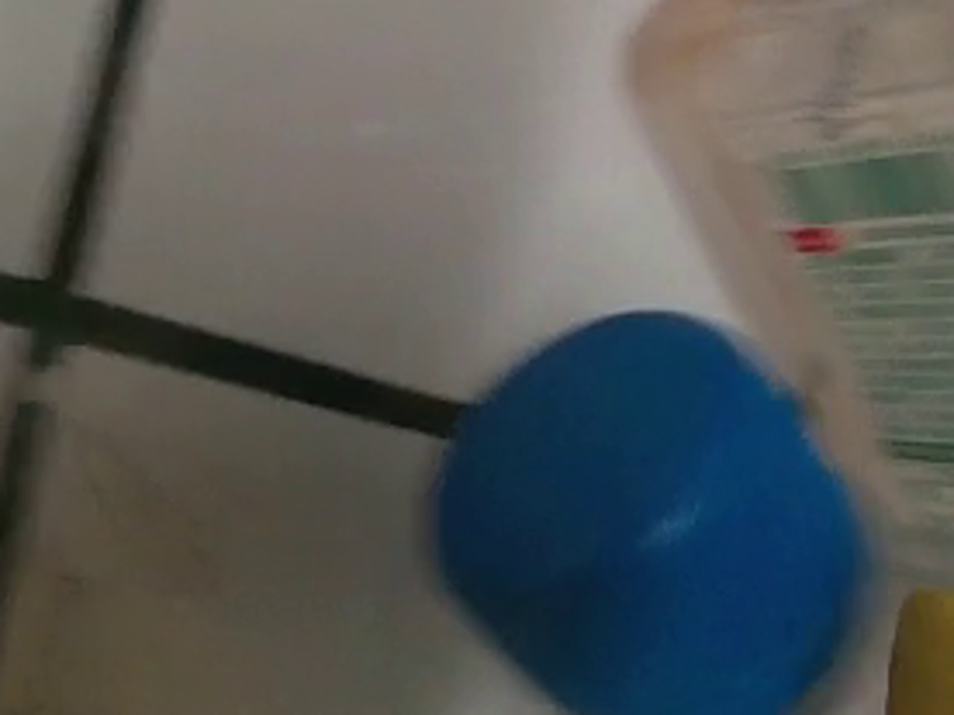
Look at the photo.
Taking the blue cap seen at (648,533) as the fixed target, in which direction, right or left, must the green-and-white label seen at (917,264) travel within the frame?
left

If you start at the blue cap seen at (648,533) and move toward the green-and-white label seen at (917,264) in the picture, do you go down or up?
up

Considering the gripper fingers open to 7 centimetres, is the blue cap seen at (648,533) too wide to fit between them? Write 1 for yes and 0 for no.
0

